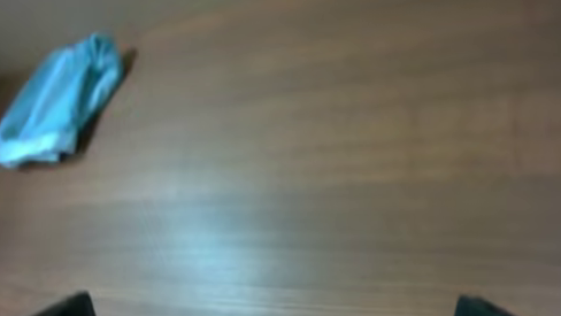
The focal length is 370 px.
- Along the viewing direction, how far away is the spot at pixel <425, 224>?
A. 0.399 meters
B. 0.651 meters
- A. 0.399 meters
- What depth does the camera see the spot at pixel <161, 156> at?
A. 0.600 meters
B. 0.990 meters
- A. 0.600 meters
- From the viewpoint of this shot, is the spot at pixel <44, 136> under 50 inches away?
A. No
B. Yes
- B. Yes
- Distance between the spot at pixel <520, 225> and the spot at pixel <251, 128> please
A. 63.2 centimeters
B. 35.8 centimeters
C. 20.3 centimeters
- B. 35.8 centimeters
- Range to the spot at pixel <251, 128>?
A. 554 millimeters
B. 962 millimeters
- A. 554 millimeters
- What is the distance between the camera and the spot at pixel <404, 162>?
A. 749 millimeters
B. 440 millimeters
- B. 440 millimeters
